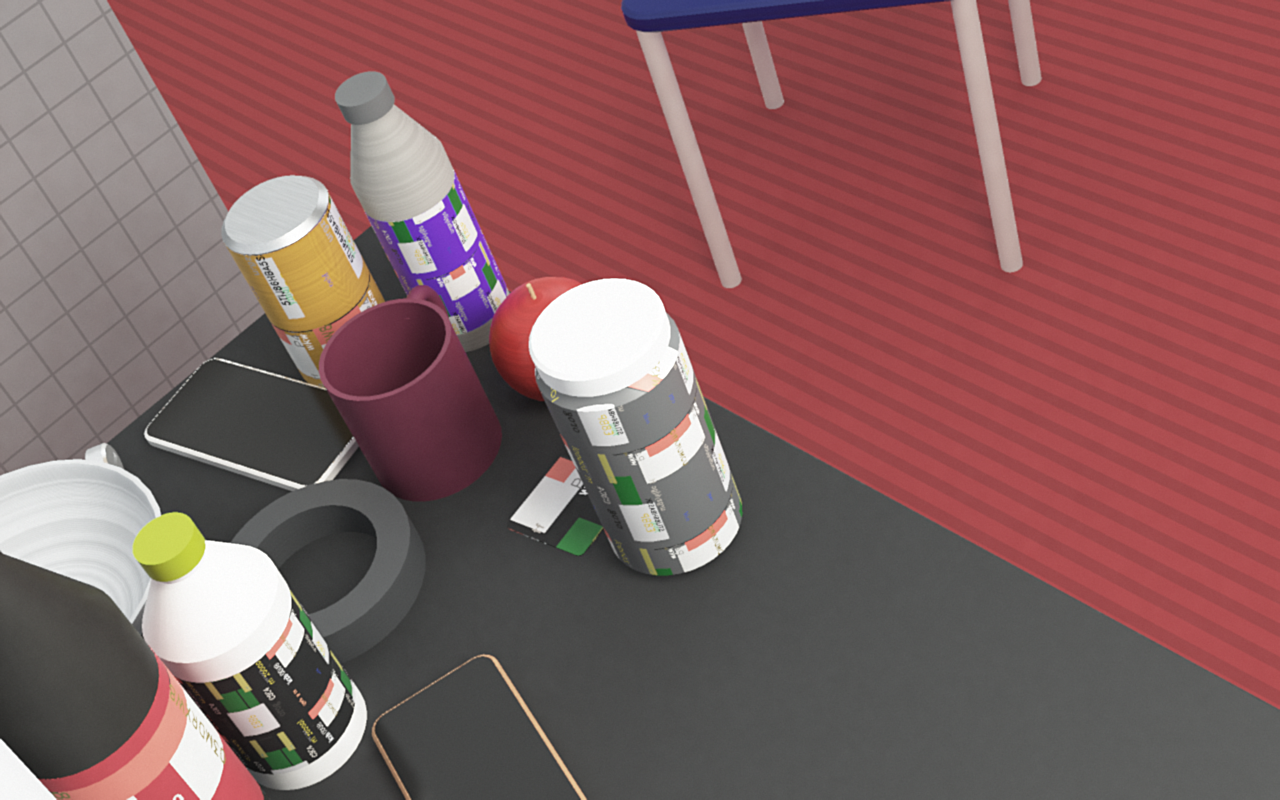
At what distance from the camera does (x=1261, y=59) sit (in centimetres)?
253.5

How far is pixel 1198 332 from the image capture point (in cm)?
223.2

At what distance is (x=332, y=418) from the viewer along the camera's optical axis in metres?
1.097

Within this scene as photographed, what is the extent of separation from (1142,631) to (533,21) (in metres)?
1.605

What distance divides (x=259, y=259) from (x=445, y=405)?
144 mm

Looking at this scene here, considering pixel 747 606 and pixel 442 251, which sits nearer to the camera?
pixel 747 606

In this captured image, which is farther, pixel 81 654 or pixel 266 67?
pixel 266 67

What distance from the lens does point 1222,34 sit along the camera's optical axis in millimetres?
2593

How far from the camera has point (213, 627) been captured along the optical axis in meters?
0.846

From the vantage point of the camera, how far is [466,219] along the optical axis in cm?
106.8

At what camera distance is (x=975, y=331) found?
233.5 cm

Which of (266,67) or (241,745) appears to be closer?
(241,745)

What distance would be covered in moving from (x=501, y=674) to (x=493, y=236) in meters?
1.854

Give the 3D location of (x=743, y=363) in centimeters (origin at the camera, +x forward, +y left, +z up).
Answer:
(241.1, -13.5, 4.8)

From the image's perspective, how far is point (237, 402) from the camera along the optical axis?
3.711ft

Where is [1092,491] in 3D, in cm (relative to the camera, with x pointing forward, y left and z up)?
(211.3, -51.8, -10.5)

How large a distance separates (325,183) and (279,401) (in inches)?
74.13
